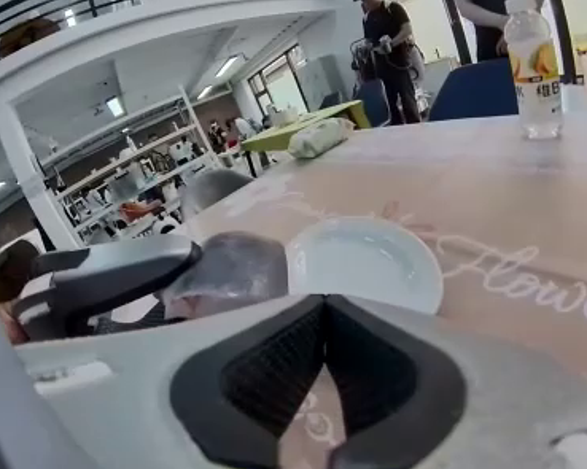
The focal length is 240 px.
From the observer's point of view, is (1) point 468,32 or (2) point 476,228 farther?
(1) point 468,32

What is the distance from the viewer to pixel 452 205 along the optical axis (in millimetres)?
219

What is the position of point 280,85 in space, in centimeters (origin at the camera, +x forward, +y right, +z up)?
(430.4, -33.1, 302.0)

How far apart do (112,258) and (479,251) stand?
246mm

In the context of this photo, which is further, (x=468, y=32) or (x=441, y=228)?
(x=468, y=32)

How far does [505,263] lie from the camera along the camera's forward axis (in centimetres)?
14.4

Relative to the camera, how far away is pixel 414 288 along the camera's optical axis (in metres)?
0.164

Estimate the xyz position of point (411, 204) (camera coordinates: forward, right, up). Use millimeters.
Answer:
(255, 134, 30)

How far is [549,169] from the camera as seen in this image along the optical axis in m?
0.172

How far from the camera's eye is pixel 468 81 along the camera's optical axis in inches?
22.79

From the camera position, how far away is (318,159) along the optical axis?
20.95 inches

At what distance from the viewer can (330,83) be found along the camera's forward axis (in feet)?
11.919

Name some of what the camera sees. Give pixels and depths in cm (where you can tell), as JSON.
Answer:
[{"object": "crumpled clear wrapper", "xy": [231, 271]}, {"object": "plate", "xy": [365, 259], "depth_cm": 21.1}]

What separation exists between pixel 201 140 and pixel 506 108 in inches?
119.00

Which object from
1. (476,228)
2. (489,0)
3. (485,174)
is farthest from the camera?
(489,0)

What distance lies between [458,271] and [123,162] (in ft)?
10.601

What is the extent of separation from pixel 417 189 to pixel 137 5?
11.590 feet

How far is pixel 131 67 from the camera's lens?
255.5cm
